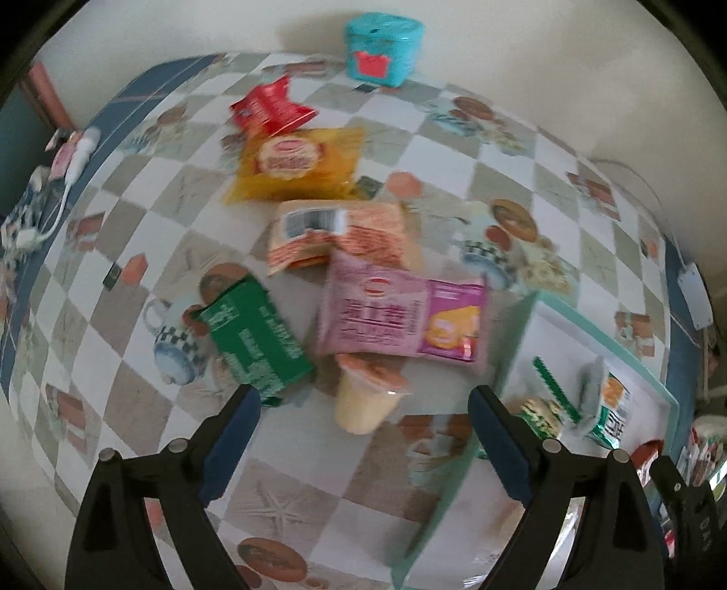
Estimate the distance from the camera to point 228,144. I need it in mm. No need to be exact. Just the number. 221
Can you measure the jelly cup at 365,400 to the orange pack at 336,236? I need it in mm. No need to be exact. Just the number. 95
From the yellow pack at 296,165, how far is the pink pack at 402,315? I need it in mm. No need to be exact. Just the number. 124
Could you estimate how far the green pack at 256,338 is from the camera? I need it in mm. No need to be exact. Just the number. 152
point 532,130 further than 500 mm from cam
Yes or no? no
Can you tell how far the red pack at 268,106 is from the camera? I need it in mm. No need to be exact. Just the number. 190
Need depth of the jelly cup at 365,400 from the camera. I need it in mm. No need to be exact. Just the number. 136
hey which is further back, the yellow pack at 296,165 or point 156,213 point 156,213
